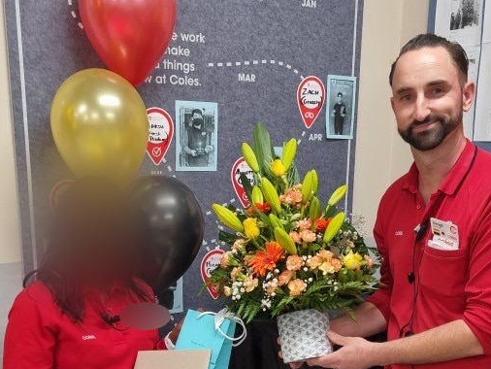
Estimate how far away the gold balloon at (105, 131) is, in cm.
115.3
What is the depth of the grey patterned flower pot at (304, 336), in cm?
116.7
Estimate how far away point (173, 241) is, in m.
1.201
